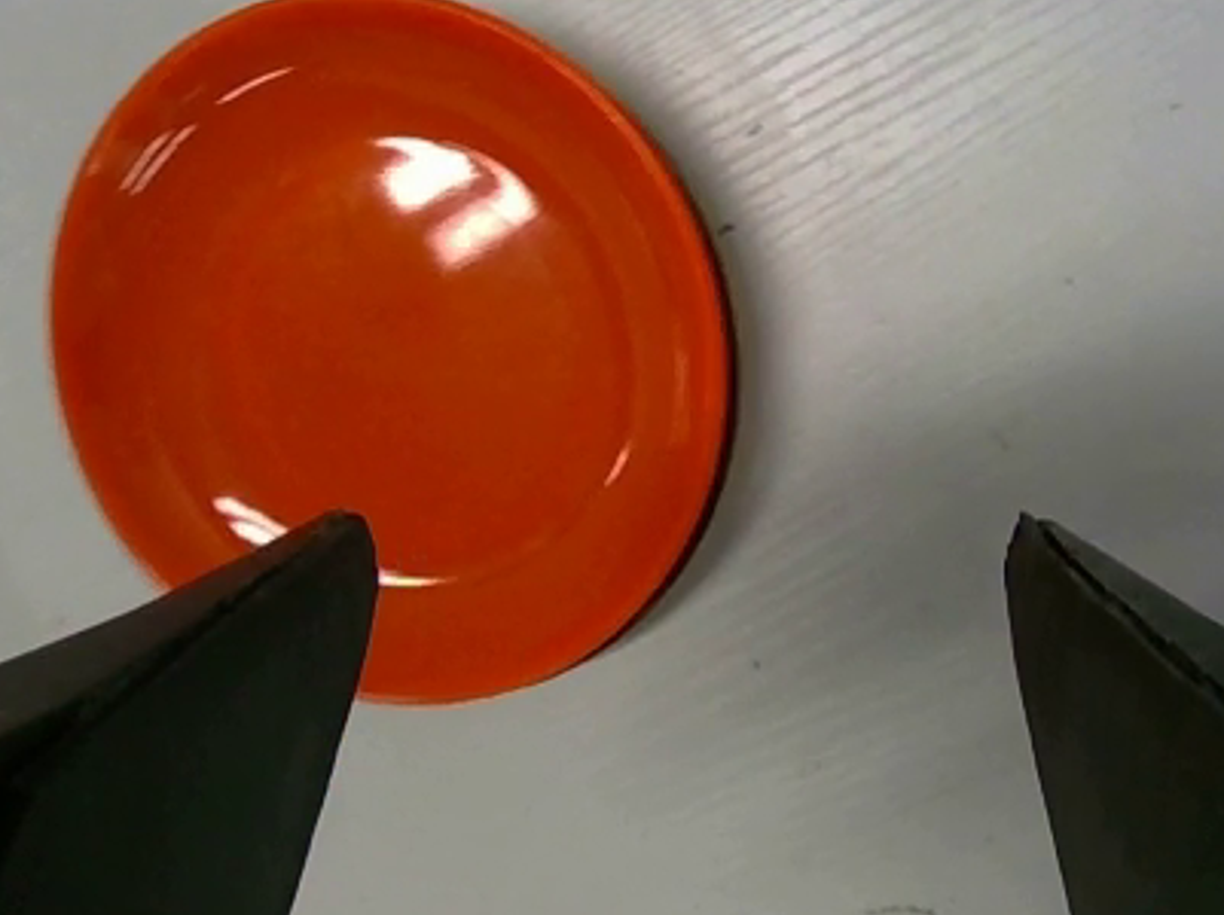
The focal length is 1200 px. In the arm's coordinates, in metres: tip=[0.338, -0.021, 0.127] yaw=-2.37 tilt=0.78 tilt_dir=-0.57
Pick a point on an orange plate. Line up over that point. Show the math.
Orange plate: pixel (383, 272)
Spot straight below the gripper: (824, 419)
Offset right in the picture ≈ -0.095 m
Offset up in the picture ≈ 0.031 m
Picture right, in the arm's axes = (cos(yaw), sin(yaw)) = (cos(-2.37), sin(-2.37)) = (-0.717, -0.697)
Picture up, in the arm's axes = (-sin(yaw), cos(yaw)) = (0.697, -0.717)
Move = offset right × picture right + offset up × picture up = -0.095 × (-0.717, -0.697) + 0.031 × (0.697, -0.717) = (0.090, 0.044) m
Target = tip + move = (0.338, -0.021) + (0.090, 0.044) = (0.428, 0.023) m
Distance to move = √(0.090² + 0.044²) = 0.100 m
Lined up to begin with (within 0.02 m)? 0.100 ≥ 0.02, so no
